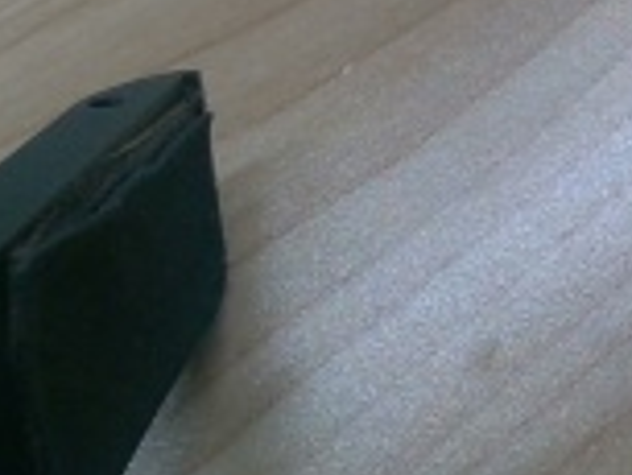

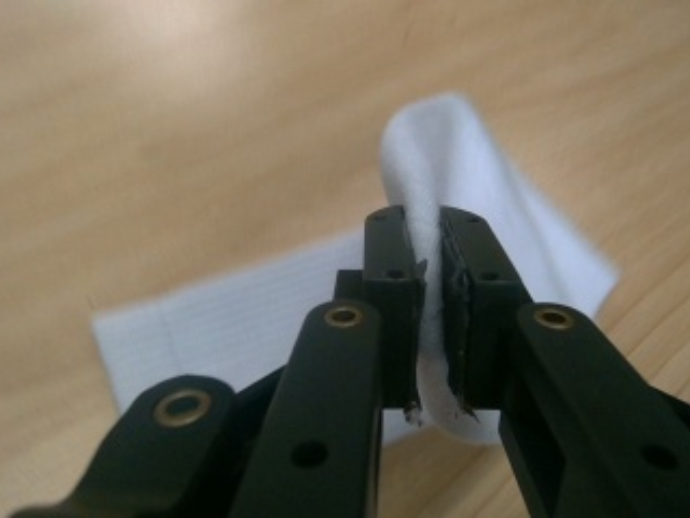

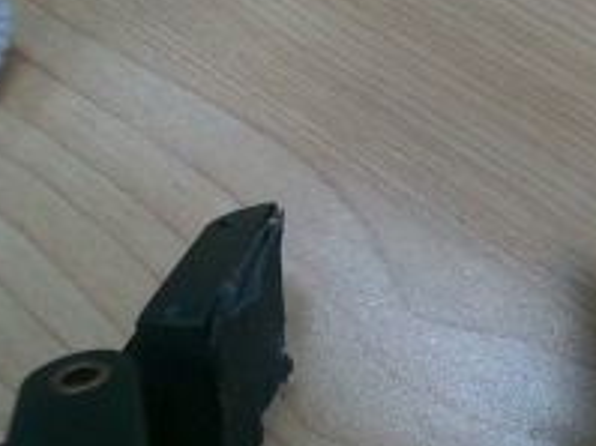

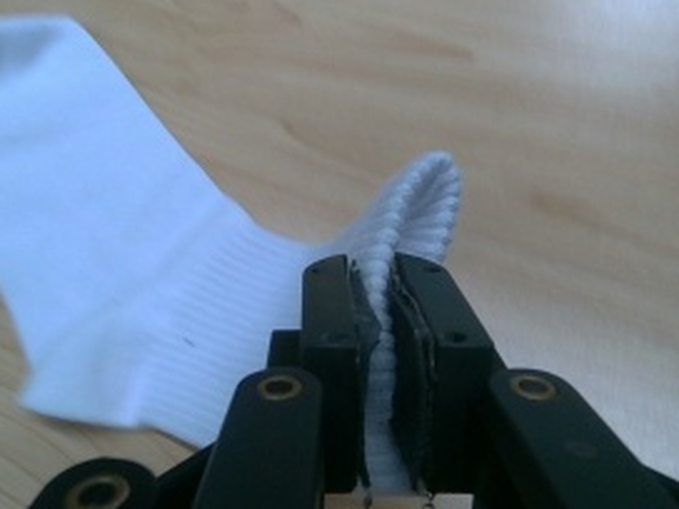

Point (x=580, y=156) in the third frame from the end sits 199 mm from the camera.
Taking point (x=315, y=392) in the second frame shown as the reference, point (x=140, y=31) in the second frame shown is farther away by 156 mm.
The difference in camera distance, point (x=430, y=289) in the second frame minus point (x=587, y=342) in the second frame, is 34 mm.
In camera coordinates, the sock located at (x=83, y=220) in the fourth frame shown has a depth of 195 mm.
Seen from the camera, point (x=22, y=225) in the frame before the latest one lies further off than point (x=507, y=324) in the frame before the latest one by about 22 mm.
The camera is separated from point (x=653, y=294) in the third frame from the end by 172 mm.
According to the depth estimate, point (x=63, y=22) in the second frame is 218 mm from the camera.
